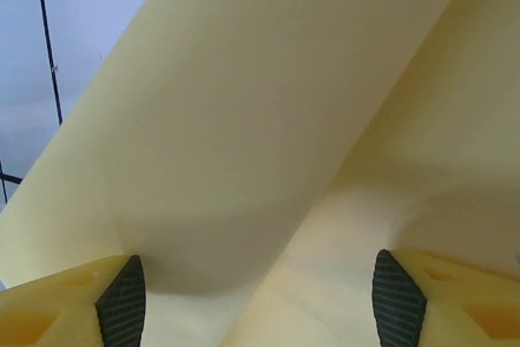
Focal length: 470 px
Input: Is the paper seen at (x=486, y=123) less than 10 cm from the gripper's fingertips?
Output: Yes
